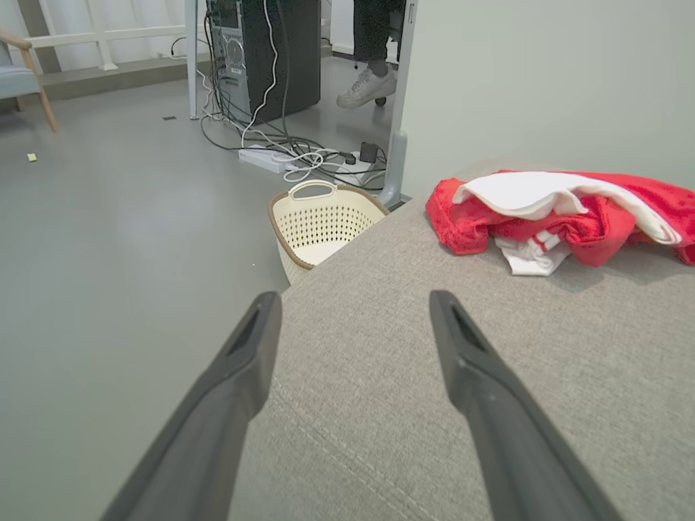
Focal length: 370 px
the spot at pixel (x=539, y=186) range from camera:
257 mm.
the spot at pixel (x=502, y=203) camera depth:
265 mm.
the spot at pixel (x=159, y=238) depth value:
982 mm.
farther one between the spot at pixel (x=125, y=347) and the spot at pixel (x=245, y=105):
The spot at pixel (x=245, y=105).
